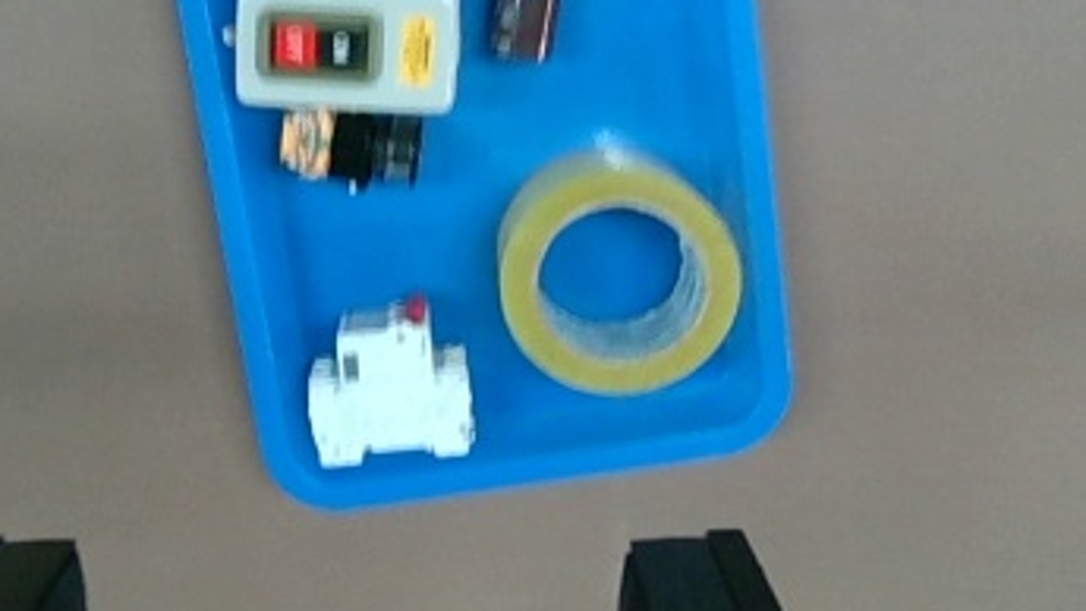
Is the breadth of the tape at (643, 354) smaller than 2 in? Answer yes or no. No
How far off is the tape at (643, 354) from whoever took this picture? 23 in
